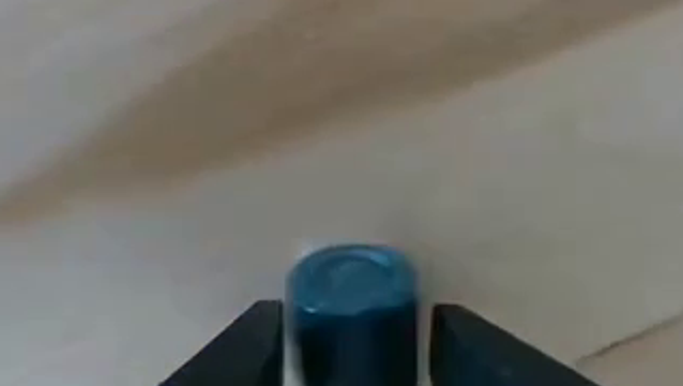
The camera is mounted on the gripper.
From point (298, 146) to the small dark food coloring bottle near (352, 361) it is three centimetres.
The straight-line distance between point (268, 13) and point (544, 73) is four centimetres.
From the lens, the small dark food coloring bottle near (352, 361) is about ten centimetres away.
